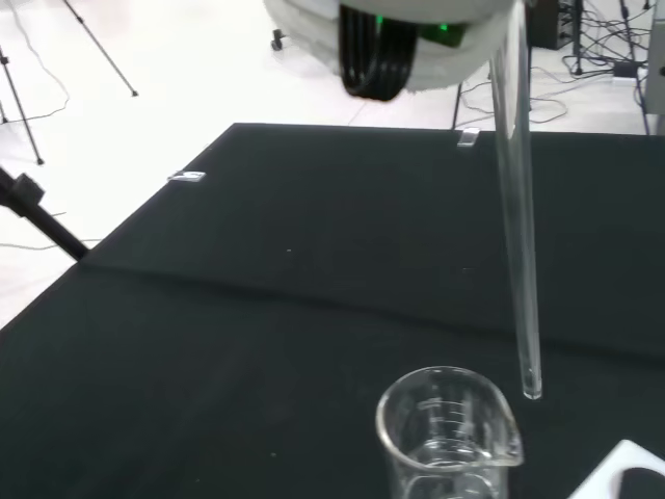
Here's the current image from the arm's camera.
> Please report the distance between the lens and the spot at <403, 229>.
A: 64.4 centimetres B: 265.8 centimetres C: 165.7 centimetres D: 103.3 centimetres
A
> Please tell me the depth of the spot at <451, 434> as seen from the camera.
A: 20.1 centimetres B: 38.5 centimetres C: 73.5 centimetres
B
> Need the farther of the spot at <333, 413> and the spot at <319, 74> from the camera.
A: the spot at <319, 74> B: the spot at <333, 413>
A
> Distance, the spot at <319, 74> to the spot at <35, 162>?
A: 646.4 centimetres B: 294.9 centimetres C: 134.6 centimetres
C
